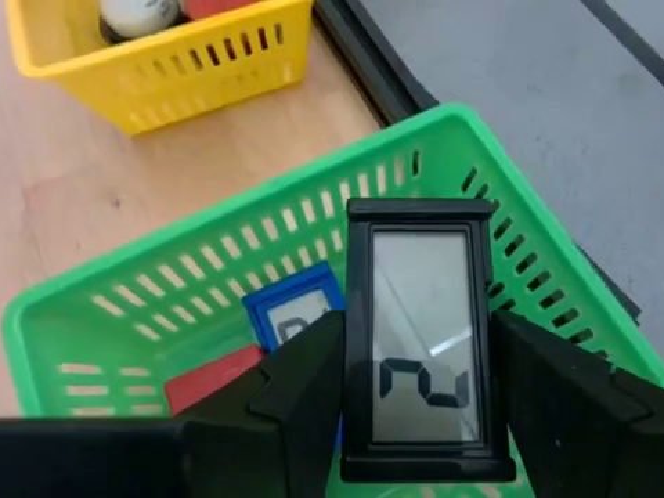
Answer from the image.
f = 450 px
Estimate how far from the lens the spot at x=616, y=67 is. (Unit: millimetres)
956 mm

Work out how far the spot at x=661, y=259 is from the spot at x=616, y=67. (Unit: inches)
18.2 in

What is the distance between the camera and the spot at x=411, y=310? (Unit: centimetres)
9.9 cm

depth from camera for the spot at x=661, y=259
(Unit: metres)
0.791 m

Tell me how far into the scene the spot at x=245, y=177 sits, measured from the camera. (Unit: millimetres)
203 mm

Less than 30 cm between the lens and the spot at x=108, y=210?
yes

